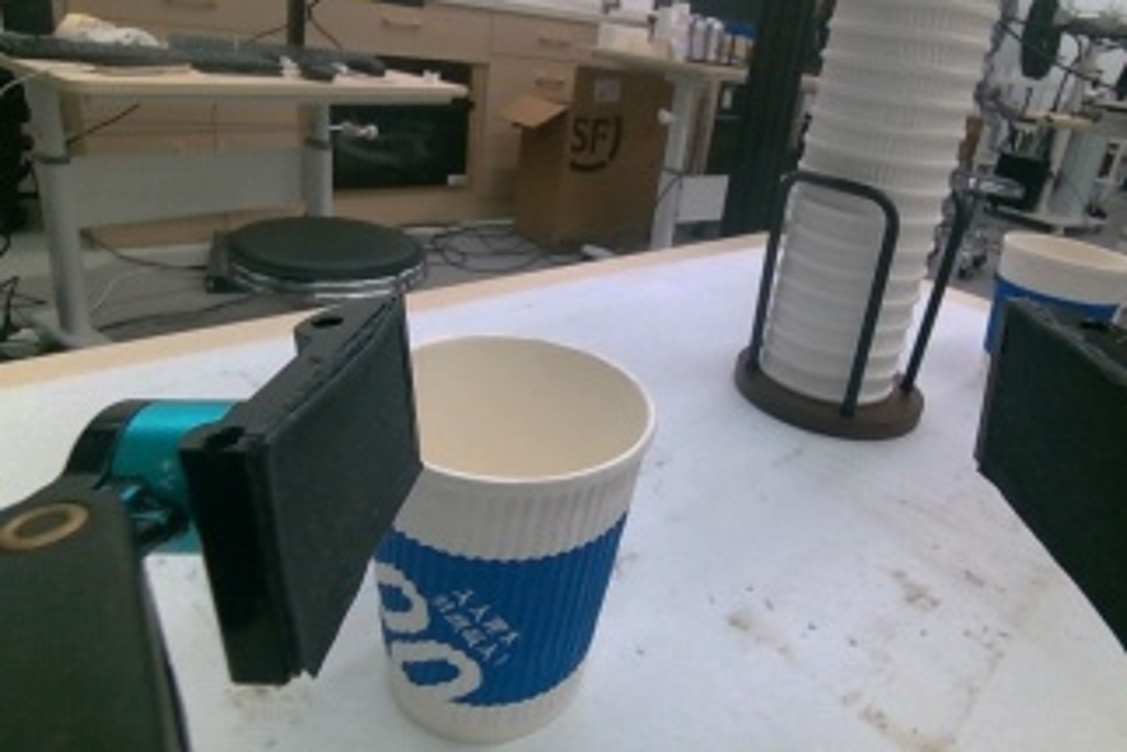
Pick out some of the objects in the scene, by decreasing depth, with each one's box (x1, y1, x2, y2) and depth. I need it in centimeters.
cardboard box: [500, 66, 672, 248]; 268.2 cm
white desk: [595, 45, 746, 248]; 239.2 cm
black keyboard: [168, 35, 385, 77]; 154.3 cm
black round stool: [224, 217, 424, 301]; 116.0 cm
blue and white paper cup: [374, 336, 654, 742]; 17.1 cm

